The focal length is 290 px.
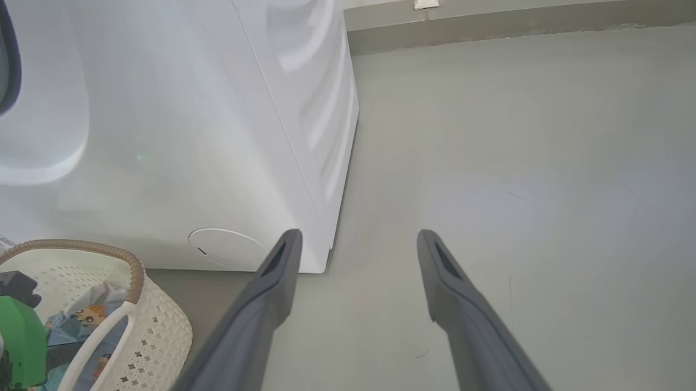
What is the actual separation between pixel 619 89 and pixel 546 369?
1.794 feet

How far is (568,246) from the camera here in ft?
1.142

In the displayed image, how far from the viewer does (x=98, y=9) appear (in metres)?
0.152

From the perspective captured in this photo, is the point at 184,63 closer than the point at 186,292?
Yes

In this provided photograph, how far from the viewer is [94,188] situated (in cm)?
28.5

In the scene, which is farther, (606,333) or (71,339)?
(71,339)

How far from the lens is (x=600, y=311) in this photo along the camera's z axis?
0.965 ft

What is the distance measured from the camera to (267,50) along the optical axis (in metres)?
0.225

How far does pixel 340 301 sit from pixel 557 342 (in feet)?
0.760

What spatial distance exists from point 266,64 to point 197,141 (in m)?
0.080

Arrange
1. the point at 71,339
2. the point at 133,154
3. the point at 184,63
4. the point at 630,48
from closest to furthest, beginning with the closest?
1. the point at 184,63
2. the point at 133,154
3. the point at 71,339
4. the point at 630,48

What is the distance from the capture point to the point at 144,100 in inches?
7.70

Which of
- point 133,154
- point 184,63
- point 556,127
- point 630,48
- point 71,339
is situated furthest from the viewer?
point 630,48

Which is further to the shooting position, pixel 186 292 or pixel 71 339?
pixel 186 292

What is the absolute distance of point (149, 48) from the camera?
0.548 ft

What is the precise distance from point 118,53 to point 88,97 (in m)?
0.055

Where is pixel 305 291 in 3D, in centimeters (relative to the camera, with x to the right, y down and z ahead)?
(-5.5, 12.4, 37.8)

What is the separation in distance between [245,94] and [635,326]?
420 mm

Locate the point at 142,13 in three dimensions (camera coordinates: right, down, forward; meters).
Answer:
(-0.113, -0.100, 0.152)

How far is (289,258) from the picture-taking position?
0.282 ft

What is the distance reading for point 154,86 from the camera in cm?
18.7

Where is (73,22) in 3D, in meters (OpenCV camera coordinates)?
(-0.160, -0.101, 0.158)

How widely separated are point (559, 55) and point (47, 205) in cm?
94.4
